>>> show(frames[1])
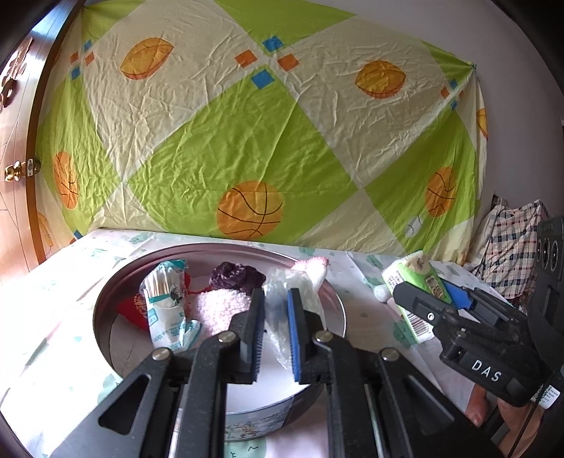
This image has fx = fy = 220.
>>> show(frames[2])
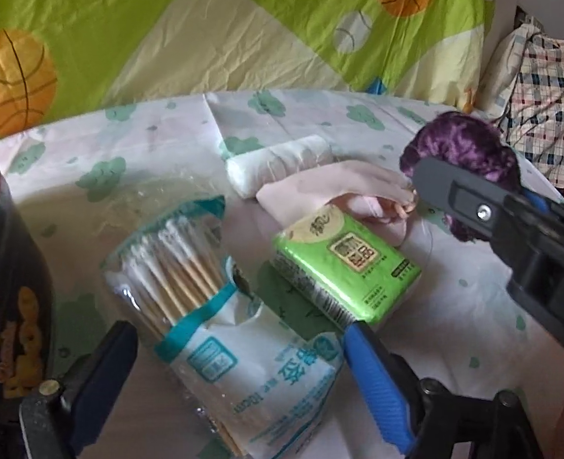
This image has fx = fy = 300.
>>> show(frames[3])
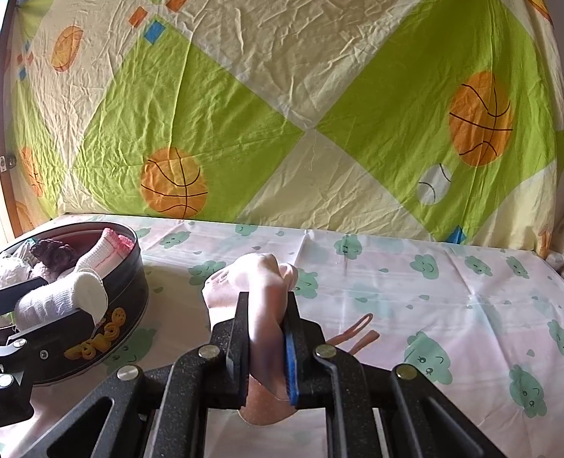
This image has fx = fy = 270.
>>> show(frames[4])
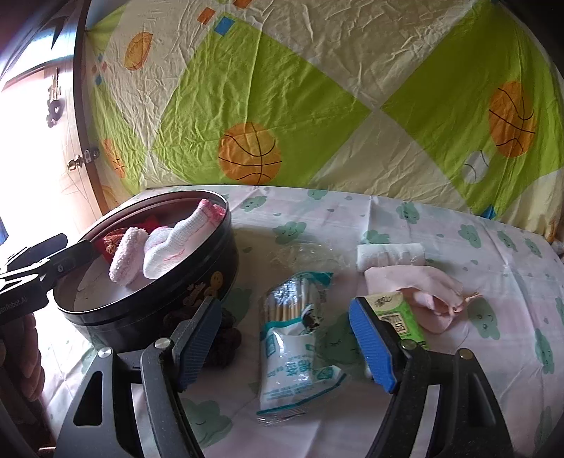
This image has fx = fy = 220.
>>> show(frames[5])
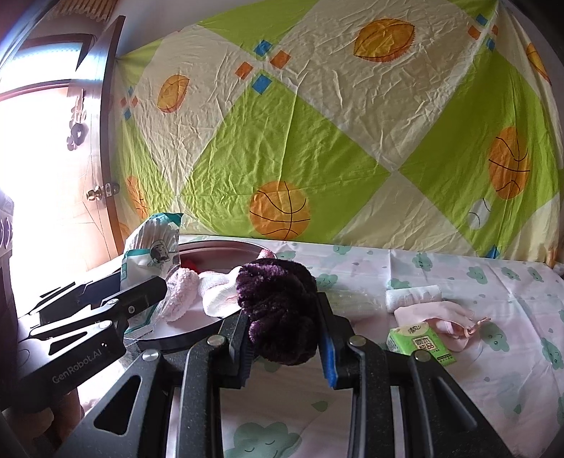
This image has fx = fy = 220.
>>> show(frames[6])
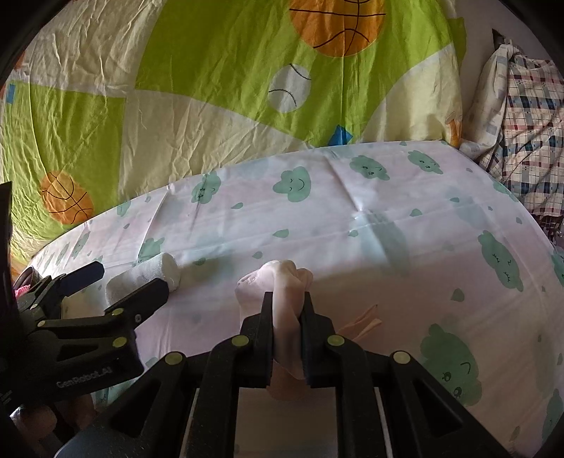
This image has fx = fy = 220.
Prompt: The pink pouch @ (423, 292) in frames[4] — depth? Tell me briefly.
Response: Looks like 16.1 centimetres.

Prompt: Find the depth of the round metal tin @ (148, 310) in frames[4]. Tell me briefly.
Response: I'd estimate 14.3 centimetres.

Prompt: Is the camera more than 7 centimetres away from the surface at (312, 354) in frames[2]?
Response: yep

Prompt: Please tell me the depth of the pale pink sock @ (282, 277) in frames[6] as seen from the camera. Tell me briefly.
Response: Approximately 10.7 centimetres.

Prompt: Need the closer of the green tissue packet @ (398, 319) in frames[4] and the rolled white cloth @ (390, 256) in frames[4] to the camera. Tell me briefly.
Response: The nearer one is the green tissue packet.

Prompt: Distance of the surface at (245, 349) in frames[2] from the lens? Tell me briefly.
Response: It's roughly 9.8 centimetres from the lens.

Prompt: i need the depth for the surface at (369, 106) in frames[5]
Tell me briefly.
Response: 35.1 centimetres, roughly.

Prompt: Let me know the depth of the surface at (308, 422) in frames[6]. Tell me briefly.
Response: Roughly 9.1 centimetres from the viewpoint.

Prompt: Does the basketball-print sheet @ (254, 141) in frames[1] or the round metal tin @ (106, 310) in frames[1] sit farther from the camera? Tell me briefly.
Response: the basketball-print sheet

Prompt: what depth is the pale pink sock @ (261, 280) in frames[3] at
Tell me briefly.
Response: About 10.6 centimetres.

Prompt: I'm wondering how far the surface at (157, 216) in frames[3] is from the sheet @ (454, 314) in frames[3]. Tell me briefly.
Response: 54.3 centimetres or so.

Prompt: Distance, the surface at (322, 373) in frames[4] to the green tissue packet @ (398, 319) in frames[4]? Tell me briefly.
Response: roughly 7.5 centimetres

